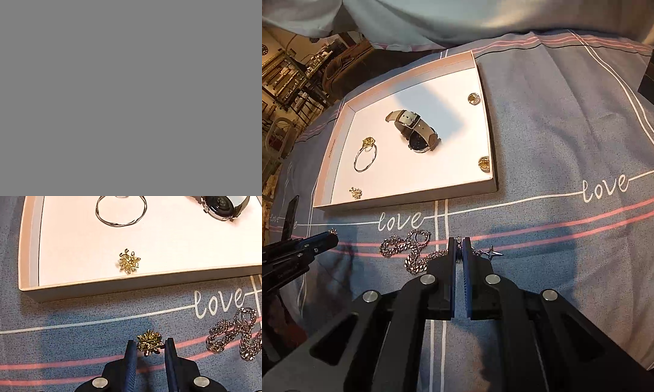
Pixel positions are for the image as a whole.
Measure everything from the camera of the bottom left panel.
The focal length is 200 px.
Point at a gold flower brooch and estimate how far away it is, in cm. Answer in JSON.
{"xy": [129, 263], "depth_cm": 16.9}
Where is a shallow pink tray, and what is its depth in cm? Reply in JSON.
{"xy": [28, 211], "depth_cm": 13.7}
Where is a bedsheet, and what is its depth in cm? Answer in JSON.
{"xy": [54, 322], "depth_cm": 14.7}
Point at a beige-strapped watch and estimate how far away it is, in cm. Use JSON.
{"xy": [223, 197], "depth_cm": 20.7}
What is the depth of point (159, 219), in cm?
19.1
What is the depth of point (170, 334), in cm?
16.3
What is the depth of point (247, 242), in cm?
20.9
